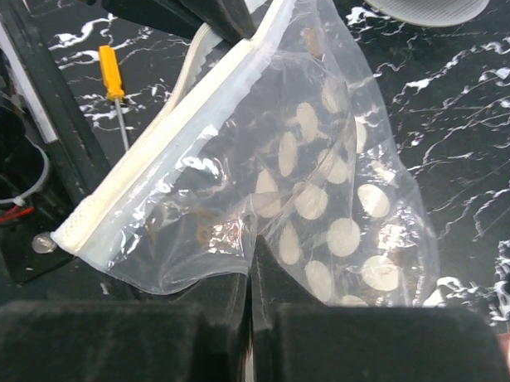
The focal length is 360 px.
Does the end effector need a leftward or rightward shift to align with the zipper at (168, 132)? left
